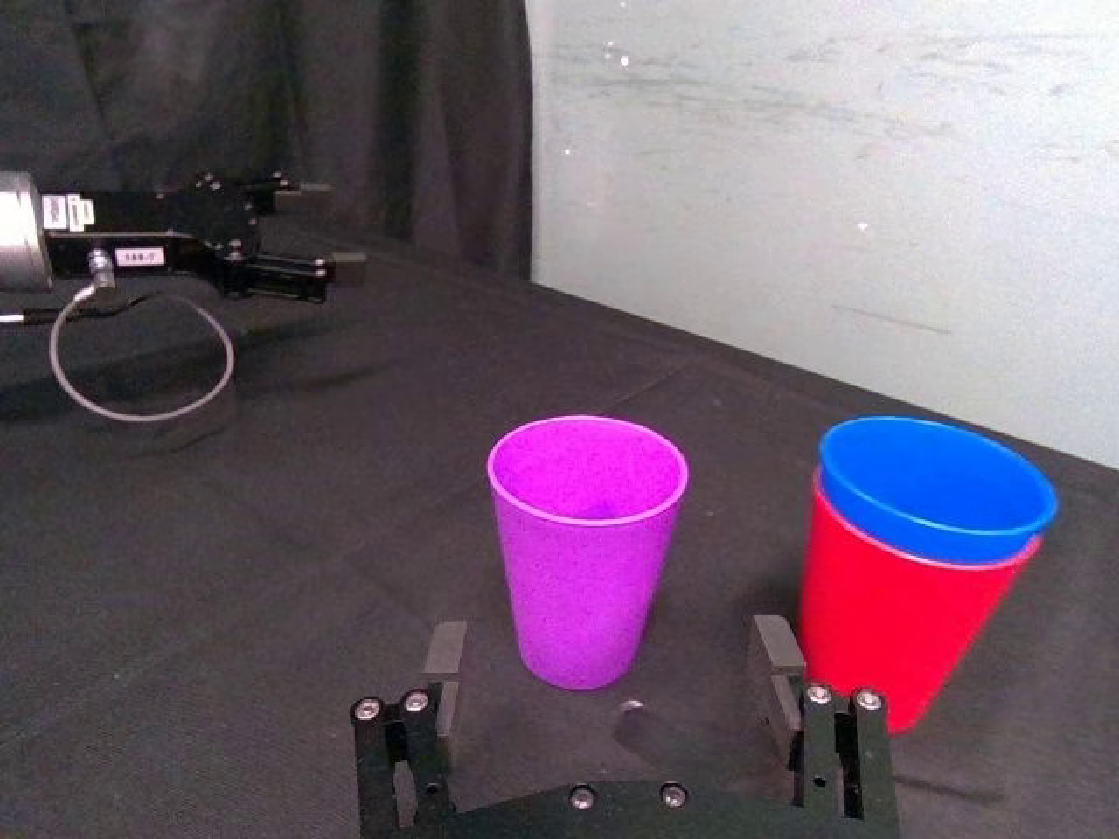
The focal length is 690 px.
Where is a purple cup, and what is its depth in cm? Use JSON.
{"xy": [588, 488], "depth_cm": 25.8}
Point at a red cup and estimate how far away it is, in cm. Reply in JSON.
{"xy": [892, 619], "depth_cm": 20.0}
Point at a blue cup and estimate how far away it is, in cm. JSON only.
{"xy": [931, 488], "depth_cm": 23.5}
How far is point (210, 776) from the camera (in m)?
0.210
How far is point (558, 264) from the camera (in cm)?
98.9
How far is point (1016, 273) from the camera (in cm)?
63.2
